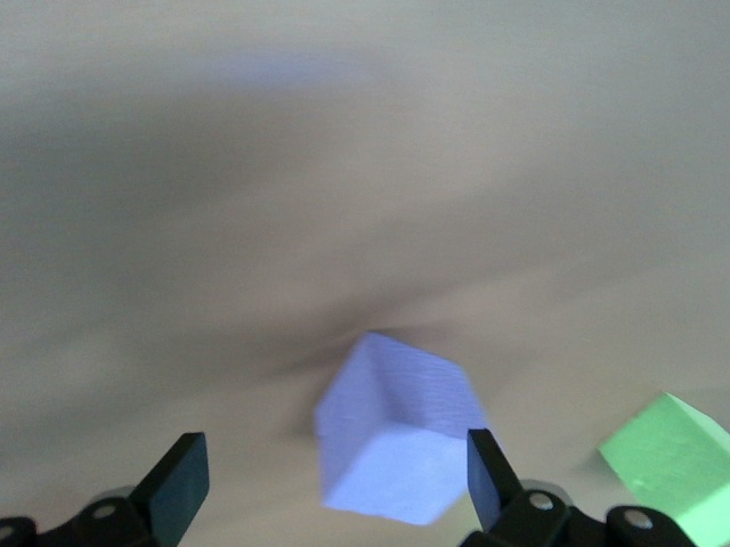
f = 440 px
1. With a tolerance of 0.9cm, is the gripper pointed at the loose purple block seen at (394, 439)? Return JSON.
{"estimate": false}
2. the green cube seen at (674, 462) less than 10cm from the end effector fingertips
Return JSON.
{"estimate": false}
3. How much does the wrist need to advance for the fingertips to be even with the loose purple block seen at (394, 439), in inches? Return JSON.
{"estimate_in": 0.6}
